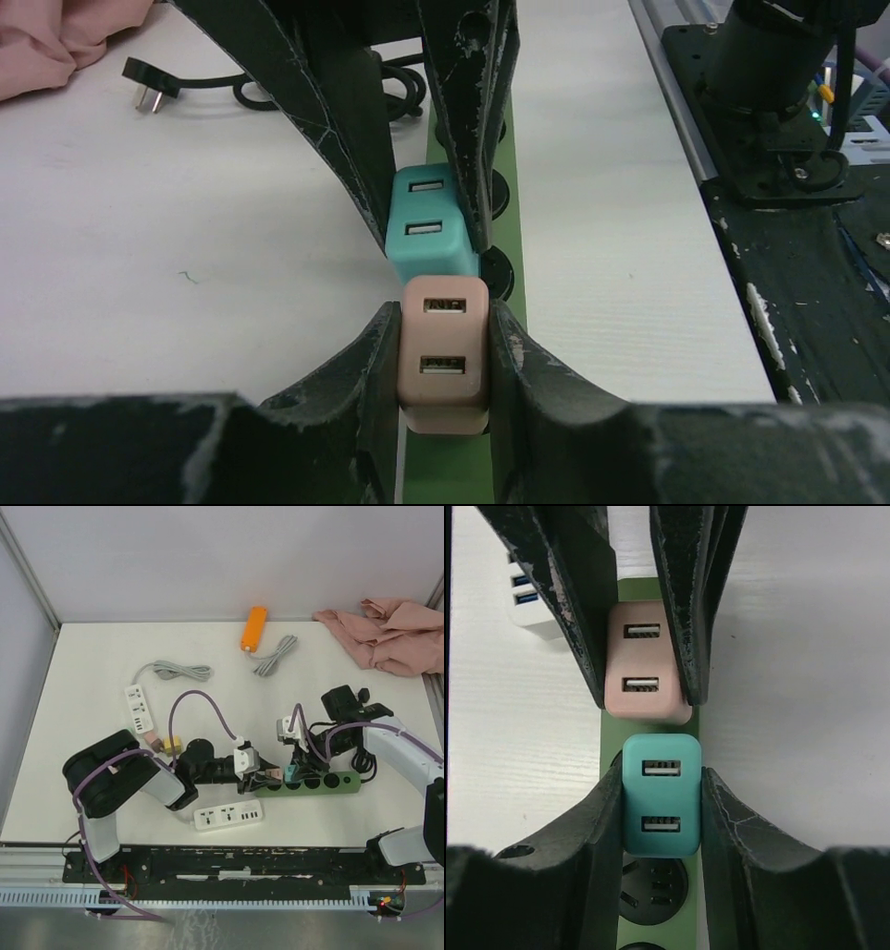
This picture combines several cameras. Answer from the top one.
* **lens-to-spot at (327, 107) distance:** 0.118 m
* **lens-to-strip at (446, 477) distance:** 0.149 m
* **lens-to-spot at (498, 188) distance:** 0.213 m
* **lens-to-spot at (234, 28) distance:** 0.101 m
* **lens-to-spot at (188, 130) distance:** 0.356 m
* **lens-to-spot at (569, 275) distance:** 0.249 m
